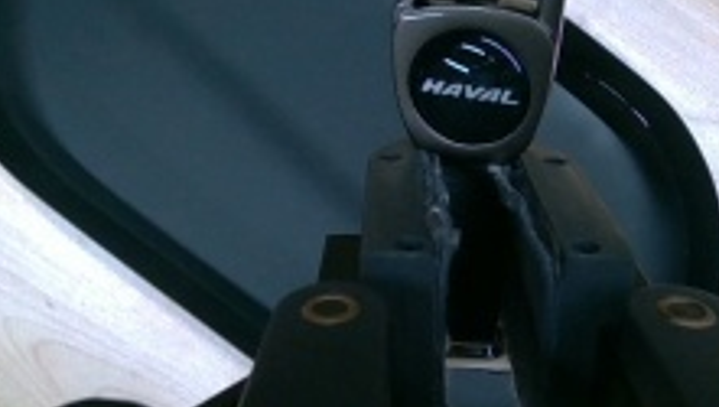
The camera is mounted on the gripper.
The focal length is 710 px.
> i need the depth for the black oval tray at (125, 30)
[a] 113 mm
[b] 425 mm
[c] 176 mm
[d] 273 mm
[d]
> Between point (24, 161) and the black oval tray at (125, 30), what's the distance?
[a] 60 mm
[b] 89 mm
[a]
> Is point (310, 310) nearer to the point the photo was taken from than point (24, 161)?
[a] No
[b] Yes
[b]
